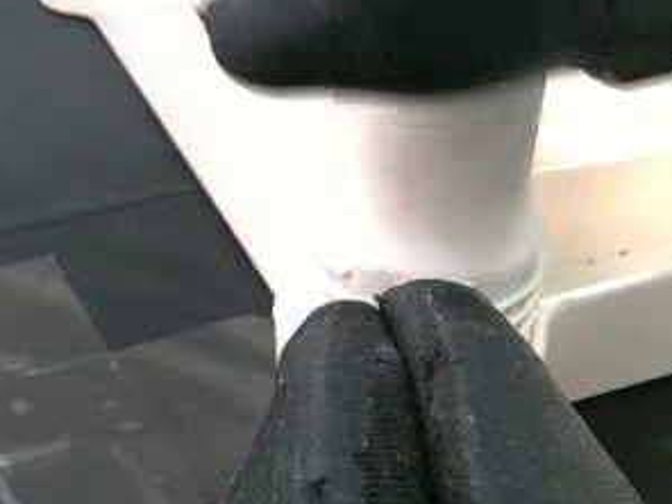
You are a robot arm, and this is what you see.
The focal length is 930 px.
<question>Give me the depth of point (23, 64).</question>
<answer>Roughly 36.5 centimeters</answer>
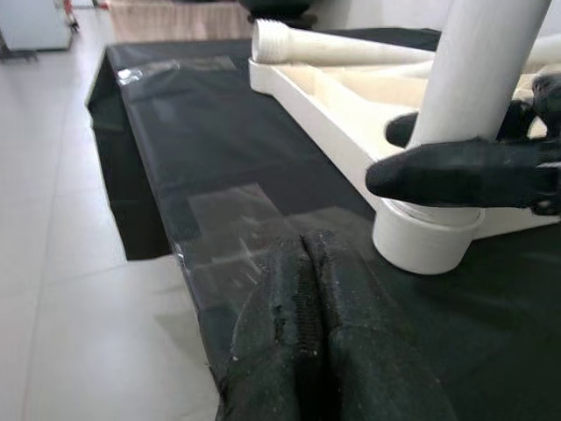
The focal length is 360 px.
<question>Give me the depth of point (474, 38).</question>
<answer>Roughly 13.9 centimeters</answer>
